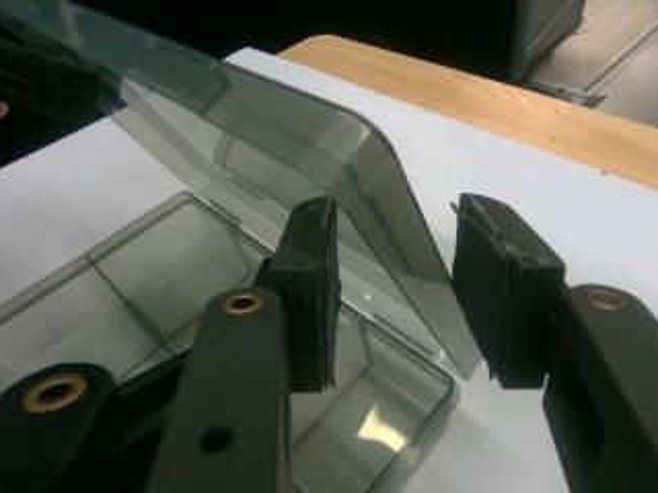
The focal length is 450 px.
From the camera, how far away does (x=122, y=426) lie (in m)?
0.064

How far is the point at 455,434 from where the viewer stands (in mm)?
190

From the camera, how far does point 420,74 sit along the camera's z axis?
1.472 ft

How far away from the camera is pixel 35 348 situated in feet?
0.820

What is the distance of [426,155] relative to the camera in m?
0.325

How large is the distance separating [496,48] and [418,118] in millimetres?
1097

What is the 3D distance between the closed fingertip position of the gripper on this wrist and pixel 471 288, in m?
0.023

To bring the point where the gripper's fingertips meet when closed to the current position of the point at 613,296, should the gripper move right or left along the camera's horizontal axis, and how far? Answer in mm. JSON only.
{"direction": "right", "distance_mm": 30}

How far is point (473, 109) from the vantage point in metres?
0.392

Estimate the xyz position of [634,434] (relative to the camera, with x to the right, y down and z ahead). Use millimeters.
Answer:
(35, 22, 48)

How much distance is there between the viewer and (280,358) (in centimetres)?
6.2

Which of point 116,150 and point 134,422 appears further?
point 116,150

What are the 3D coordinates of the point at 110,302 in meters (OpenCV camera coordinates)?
(-0.126, 0.033, 0.270)

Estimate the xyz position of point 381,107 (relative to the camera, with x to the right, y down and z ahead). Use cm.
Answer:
(4.5, -11.8, 37.9)

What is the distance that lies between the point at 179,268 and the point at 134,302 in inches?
1.05

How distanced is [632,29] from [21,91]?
2.272m

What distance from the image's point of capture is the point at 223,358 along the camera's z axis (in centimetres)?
6.2

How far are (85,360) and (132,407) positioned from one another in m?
0.178

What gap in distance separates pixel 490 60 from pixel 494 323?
55.65 inches

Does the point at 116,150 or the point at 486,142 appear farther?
the point at 116,150

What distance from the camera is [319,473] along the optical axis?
189mm

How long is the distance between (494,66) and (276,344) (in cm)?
144.7

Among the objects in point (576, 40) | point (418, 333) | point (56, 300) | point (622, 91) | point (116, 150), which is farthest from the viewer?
point (576, 40)

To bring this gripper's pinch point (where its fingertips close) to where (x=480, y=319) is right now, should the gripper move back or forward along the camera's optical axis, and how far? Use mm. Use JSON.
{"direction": "back", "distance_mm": 24}

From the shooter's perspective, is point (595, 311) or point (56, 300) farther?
point (56, 300)

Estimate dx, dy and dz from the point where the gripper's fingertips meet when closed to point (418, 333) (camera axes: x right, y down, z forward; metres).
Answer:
(0.019, 0.029, 0.069)

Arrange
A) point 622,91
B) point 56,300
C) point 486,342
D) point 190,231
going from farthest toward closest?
point 622,91, point 190,231, point 56,300, point 486,342
